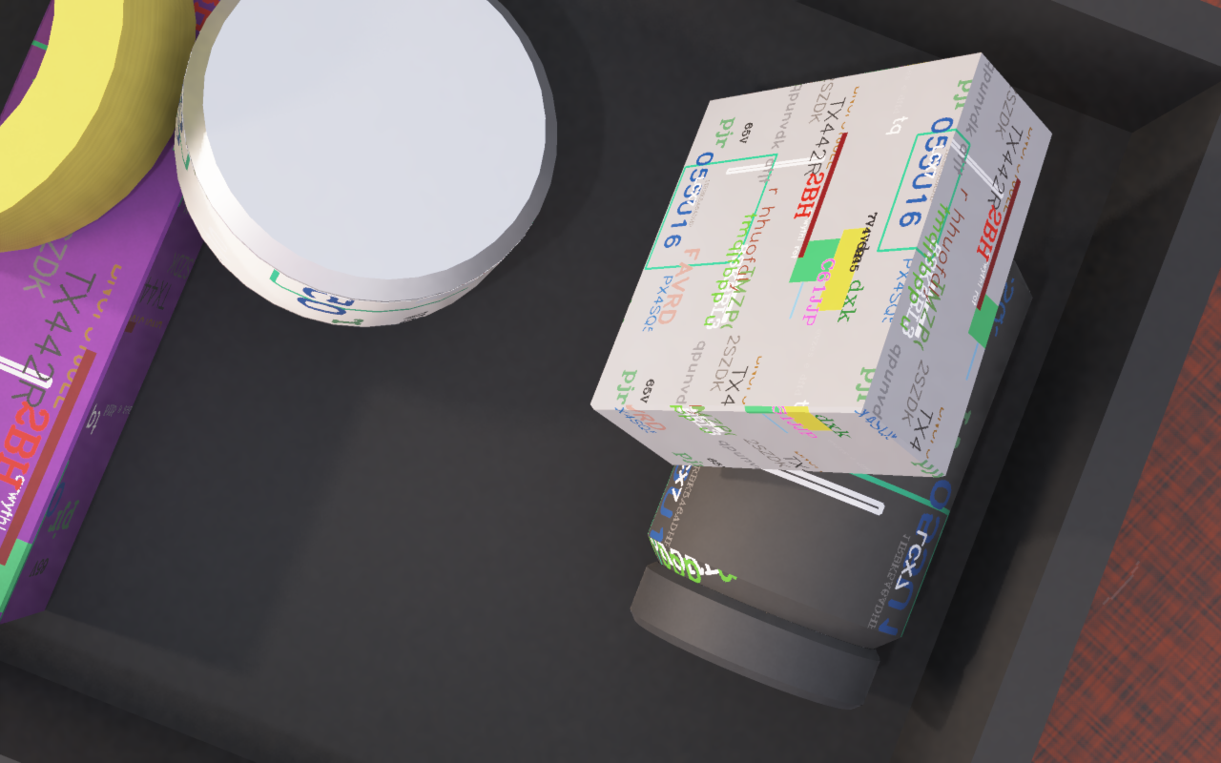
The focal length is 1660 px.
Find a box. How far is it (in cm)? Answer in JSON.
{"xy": [829, 274], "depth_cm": 32.2}
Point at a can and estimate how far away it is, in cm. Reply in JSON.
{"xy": [363, 150], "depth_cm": 36.7}
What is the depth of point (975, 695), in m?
0.374
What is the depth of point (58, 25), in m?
0.345
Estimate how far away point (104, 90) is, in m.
0.345
